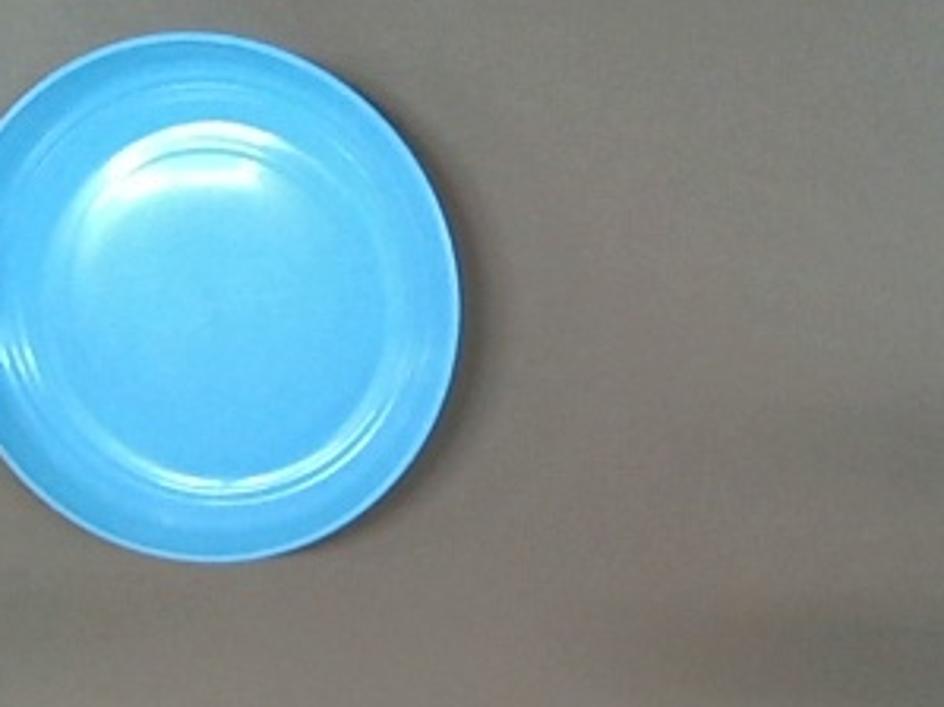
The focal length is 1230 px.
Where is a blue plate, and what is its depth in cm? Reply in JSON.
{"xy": [200, 301], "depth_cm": 47.7}
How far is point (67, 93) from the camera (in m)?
0.451
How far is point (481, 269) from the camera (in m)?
0.470
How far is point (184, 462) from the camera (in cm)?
49.0
